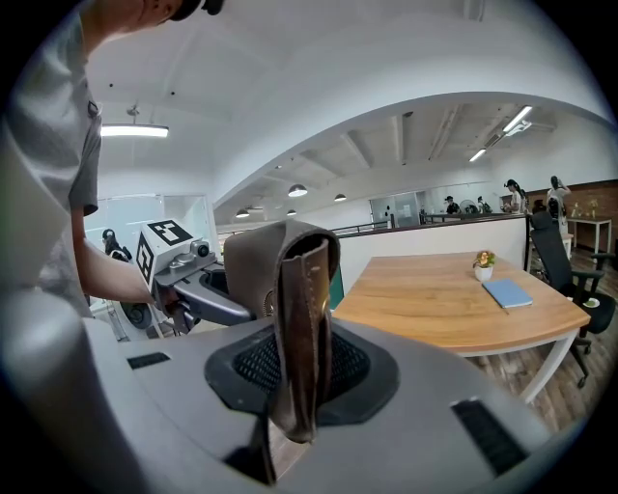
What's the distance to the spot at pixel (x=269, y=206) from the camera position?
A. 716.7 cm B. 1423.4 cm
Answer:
A
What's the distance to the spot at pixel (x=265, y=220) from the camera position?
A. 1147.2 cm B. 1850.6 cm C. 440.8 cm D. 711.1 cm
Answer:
D
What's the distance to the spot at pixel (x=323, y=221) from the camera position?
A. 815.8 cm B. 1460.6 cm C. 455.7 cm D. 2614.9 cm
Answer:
A
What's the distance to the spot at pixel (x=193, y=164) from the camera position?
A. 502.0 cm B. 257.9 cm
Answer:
B
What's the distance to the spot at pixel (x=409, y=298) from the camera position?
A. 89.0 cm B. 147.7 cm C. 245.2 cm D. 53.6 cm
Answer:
D
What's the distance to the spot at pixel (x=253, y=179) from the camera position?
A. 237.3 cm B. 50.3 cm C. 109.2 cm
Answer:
A
